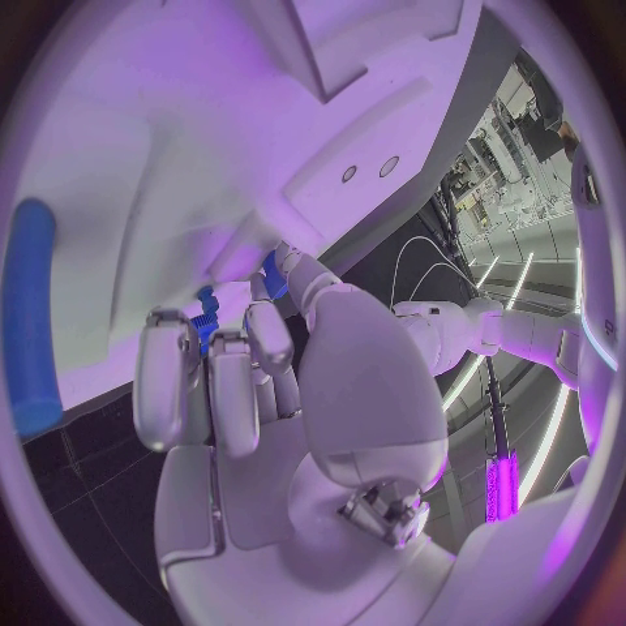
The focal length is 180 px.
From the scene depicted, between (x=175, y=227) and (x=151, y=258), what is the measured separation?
1.8 cm

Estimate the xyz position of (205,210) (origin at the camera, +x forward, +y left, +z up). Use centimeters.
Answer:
(6.6, 4.6, 3.7)

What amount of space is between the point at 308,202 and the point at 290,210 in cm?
1.3

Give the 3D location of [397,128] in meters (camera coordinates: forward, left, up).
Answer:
(0.083, -0.059, 0.098)

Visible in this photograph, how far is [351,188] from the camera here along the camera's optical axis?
0.122 metres

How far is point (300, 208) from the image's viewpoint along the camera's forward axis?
0.348ft

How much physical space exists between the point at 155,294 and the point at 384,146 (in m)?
0.167

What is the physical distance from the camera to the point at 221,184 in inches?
2.41

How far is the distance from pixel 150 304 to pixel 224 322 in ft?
0.431

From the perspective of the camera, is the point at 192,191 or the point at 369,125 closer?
the point at 192,191

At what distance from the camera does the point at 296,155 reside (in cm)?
7.3

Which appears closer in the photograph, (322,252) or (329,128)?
(329,128)

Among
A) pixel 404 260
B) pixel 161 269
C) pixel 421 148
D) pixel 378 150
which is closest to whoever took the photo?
pixel 161 269

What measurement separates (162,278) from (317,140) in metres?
0.101

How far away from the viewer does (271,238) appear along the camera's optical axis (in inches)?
4.76

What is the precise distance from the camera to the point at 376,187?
14.3 centimetres

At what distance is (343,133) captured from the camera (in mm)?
75

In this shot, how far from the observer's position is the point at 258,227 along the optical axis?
0.334 feet

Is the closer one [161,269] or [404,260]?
[161,269]

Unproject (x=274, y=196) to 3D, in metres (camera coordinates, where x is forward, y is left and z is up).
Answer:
(0.089, 0.018, 0.052)

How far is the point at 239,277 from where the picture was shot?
13.0 centimetres

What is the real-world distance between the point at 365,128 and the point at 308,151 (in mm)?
37

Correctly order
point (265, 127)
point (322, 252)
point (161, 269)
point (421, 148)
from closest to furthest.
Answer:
point (265, 127) → point (161, 269) → point (421, 148) → point (322, 252)
